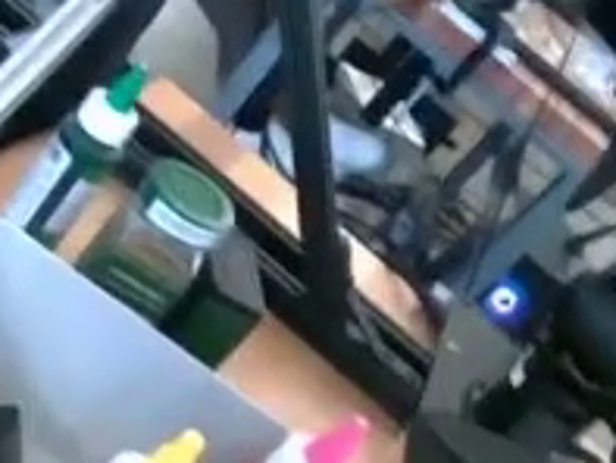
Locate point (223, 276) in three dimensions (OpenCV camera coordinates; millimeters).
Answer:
(-40, 21, 470)

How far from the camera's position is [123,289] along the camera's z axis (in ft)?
1.479

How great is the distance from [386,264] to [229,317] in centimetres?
37.4

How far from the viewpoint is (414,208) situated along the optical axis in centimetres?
279.8

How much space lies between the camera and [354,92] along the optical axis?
11.572 feet

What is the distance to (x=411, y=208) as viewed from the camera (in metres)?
2.785

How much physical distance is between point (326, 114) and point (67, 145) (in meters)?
0.180

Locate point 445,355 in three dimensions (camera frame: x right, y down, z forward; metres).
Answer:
(0.089, 0.084, 0.712)

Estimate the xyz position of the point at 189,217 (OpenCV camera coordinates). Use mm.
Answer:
(-52, -6, 438)

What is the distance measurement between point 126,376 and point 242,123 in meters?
1.709

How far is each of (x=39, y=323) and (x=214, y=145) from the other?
1.283 ft

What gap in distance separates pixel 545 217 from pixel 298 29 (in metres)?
1.481

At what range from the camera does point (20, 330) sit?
1.316ft

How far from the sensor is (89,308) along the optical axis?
0.396 meters

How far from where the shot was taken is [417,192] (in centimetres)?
284.5

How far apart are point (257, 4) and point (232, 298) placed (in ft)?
5.214

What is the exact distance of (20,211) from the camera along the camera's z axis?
1.662 feet

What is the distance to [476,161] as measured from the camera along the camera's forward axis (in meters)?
3.023
